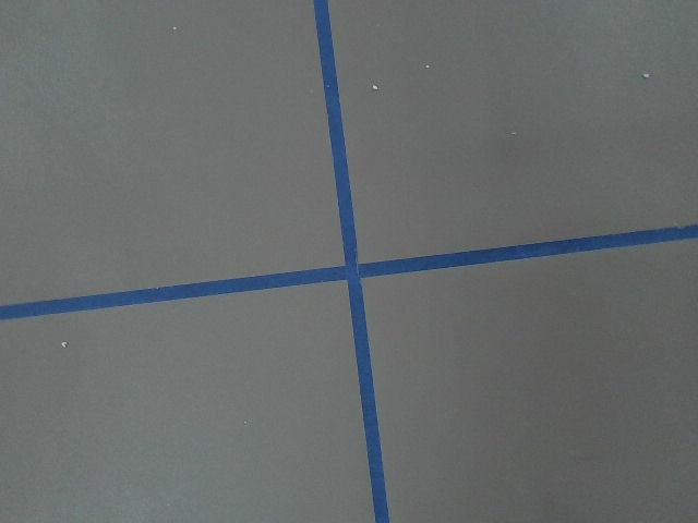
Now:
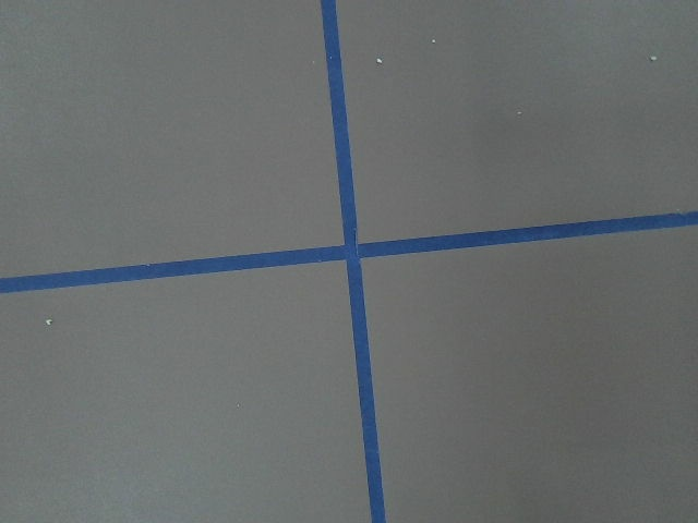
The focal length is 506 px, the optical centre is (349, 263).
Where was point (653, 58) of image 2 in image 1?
[646, 75]
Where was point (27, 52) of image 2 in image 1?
[42, 89]
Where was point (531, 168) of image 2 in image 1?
[527, 186]
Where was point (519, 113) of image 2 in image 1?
[514, 134]
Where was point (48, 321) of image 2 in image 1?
[64, 344]
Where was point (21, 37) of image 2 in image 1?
[35, 75]
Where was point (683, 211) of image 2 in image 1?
[681, 226]
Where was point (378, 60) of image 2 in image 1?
[375, 87]
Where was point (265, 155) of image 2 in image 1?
[267, 180]
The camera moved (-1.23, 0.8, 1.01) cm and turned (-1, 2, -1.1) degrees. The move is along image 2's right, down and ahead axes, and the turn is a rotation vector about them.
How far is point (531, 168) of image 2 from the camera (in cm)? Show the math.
Match in image 1: (527, 186)
Lens distortion: small
Corrected for the turn = (527, 186) rotated by (1, -2, 1.1) degrees = (509, 181)
Disparity in x = 509 - 531 = -22 px
Pixels from centre = 509 - 349 = 160 px
Depth = (focal length · move right - pixels from centre · move ahead) / disparity = (506 · (-1.23) - 160 · 1.01) / (-22) = (-622.38 - 161.6) / (-22) = -783.98 / (-22) = 35.6 cm
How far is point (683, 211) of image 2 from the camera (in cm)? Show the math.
Match in image 1: (681, 226)
Lens distortion: small
Corrected for the turn = (681, 226) rotated by (1, -2, 1.1) degrees = (657, 224)
Disparity in x = 657 - 683 = -26 px
Pixels from centre = 657 - 349 = 308 px
Depth = (focal length · move right - pixels from centre · move ahead) / disparity = (506 · (-1.23) - 308 · 1.01) / (-26) = (-622.38 - 311.08) / (-26) = -933.46 / (-26) = 35.9 cm
